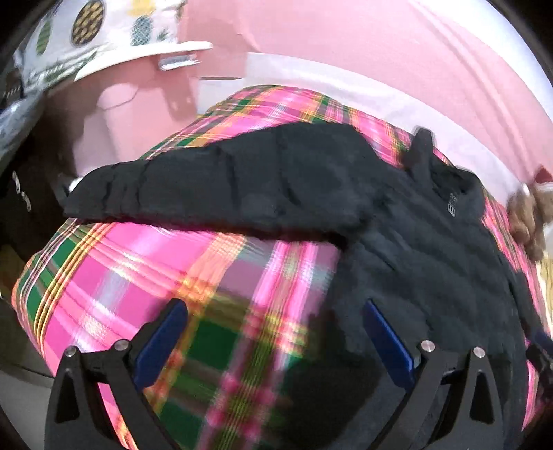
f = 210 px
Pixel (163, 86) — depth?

34.5 cm

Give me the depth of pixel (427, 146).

36.0 cm

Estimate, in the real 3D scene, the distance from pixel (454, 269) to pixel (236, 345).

28.4 cm

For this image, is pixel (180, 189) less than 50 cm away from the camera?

yes

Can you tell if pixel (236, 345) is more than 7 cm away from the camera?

yes

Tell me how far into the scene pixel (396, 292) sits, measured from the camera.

16.2 cm

